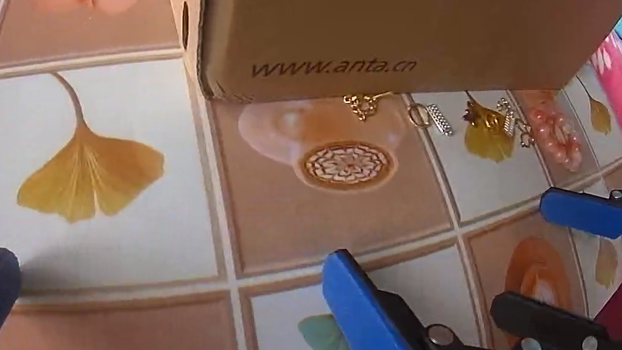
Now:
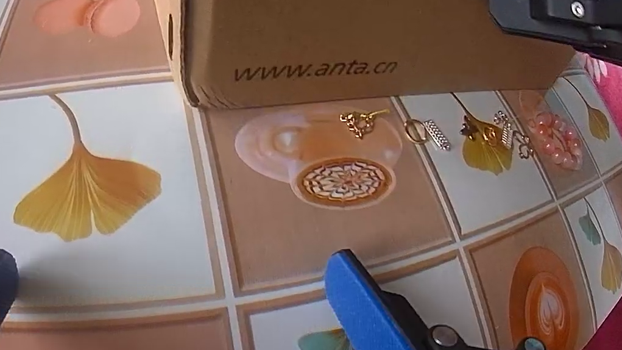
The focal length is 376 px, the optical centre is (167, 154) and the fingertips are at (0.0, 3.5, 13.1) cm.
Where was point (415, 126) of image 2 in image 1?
[418, 110]
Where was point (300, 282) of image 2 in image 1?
[300, 265]
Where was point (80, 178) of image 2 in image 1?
[82, 158]
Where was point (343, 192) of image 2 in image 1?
[345, 175]
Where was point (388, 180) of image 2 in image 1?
[390, 164]
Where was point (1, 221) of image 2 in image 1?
[5, 202]
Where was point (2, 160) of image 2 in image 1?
[4, 141]
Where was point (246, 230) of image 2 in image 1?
[248, 213]
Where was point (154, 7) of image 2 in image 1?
out of view
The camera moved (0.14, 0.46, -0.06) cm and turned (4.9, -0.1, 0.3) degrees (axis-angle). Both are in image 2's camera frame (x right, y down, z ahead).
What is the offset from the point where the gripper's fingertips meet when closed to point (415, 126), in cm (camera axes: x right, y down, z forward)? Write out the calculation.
Match in image 1: (418, 110)
Lens distortion: too large to triangulate
Depth ≈ 14.7 cm
Right of the camera ≈ 11.5 cm
Down from the camera ≈ -1.3 cm
Offset = (right, down, depth) - fingertips = (11.5, -1.3, 14.7) - (0.0, 3.5, 13.1) = (11.5, -4.8, 1.6) cm
Between the fingers? no
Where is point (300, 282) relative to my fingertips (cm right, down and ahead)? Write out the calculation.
Match in image 1: (300, 265)
Lens distortion: too large to triangulate
Depth ≈ 11.1 cm
Right of the camera ≈ 4.3 cm
Down from the camera ≈ 4.1 cm
Offset = (right, down, depth) - fingertips = (4.3, 4.1, 11.1) - (0.0, 3.5, 13.1) = (4.3, 0.6, -2.0) cm
Between the fingers? maybe
